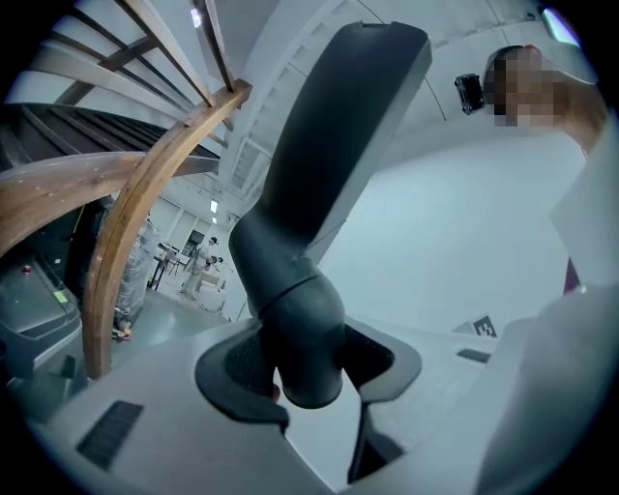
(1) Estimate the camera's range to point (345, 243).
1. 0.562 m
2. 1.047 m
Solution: 2
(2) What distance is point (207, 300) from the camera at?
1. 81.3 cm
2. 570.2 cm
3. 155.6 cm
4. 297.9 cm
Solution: 4
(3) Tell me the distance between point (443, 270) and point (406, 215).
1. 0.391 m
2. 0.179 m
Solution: 1
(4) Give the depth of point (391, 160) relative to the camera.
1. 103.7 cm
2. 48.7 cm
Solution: 1
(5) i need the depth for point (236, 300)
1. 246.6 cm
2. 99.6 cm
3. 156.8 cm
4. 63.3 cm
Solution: 1
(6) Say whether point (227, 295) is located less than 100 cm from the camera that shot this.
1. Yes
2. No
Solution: 2
